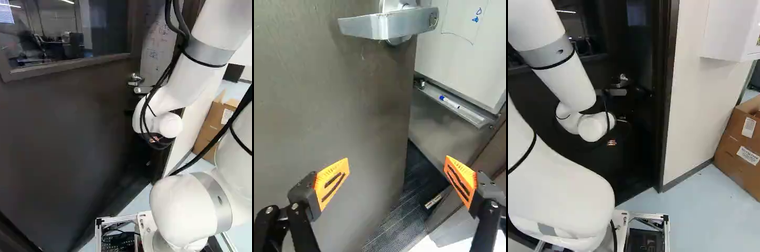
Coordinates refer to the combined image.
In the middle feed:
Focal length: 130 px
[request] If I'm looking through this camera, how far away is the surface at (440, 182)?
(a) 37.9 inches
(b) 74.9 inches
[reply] a
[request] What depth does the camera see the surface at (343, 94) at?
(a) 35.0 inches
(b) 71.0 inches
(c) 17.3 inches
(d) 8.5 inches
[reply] d
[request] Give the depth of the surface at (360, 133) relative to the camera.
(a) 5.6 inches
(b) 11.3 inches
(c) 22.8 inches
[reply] b
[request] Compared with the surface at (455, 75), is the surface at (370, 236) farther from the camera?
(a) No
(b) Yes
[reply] b
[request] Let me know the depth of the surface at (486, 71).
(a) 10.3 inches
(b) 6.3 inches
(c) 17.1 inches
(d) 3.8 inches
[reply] c
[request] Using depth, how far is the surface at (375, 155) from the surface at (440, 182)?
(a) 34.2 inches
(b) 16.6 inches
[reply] a
